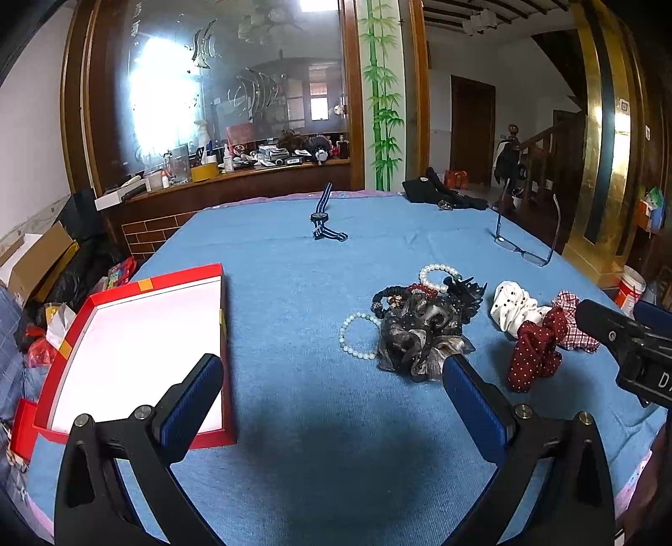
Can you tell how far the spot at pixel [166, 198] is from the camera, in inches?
32.8 inches

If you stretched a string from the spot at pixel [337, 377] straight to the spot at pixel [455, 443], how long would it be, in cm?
12.5 centimeters

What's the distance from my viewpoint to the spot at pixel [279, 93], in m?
0.818 meters

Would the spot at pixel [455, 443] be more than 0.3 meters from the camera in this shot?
no

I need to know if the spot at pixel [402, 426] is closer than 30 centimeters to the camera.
yes

